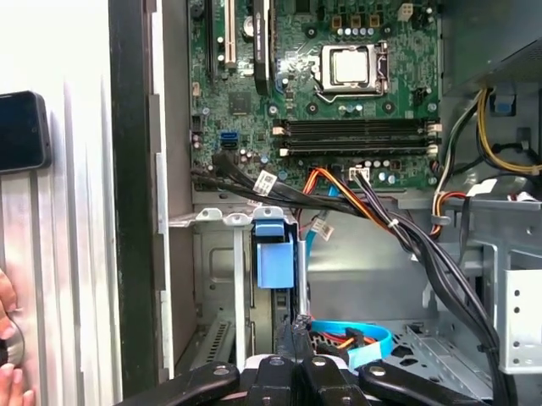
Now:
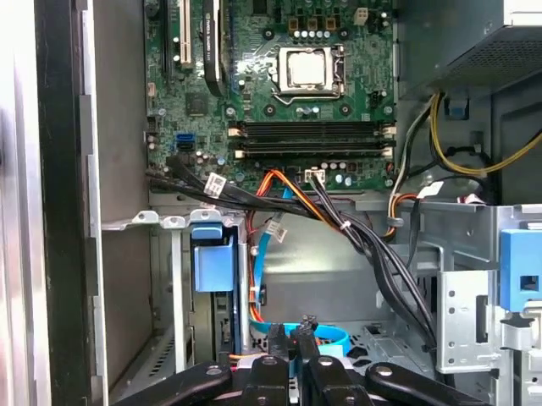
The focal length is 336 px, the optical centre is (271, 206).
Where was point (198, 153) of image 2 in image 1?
[242, 151]
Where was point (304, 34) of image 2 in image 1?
[347, 31]
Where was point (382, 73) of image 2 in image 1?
[426, 69]
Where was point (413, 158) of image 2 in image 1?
[458, 156]
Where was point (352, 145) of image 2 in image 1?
[396, 143]
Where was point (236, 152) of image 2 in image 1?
[281, 150]
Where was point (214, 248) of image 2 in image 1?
[276, 245]
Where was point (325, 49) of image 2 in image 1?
[368, 46]
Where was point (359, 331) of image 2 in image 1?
[401, 330]
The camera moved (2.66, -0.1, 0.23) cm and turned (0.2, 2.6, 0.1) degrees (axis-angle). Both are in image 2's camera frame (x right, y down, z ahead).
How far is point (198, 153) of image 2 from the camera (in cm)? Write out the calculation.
Same point in image 1: (242, 151)
Lens distortion: small
With the camera's turn undone = (242, 151) rotated by (-0.2, -2.6, -0.1) degrees = (226, 152)
Parallax in x = 226 - 198 = 28 px
Pixels from centre = 226 - 271 = -45 px
Depth = (focal length * move right - pixels from centre * move ahead) / parallax = (336 * 2.66 - (-45) * 0.23) / 28 = (893.76 - (-10.35)) / 28 = 904.11 / 28 = 32.3 cm
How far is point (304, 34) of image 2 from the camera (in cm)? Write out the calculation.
Same point in image 1: (347, 31)
Lens distortion: small
With the camera's turn undone = (347, 31) rotated by (-0.2, -2.6, -0.1) degrees = (331, 34)
Parallax in x = 331 - 304 = 27 px
Pixels from centre = 331 - 271 = 60 px
Depth = (focal length * move right - pixels from centre * move ahead) / parallax = (336 * 2.66 - 60 * 0.23) / 27 = (893.76 - 13.8) / 27 = 879.96 / 27 = 32.6 cm
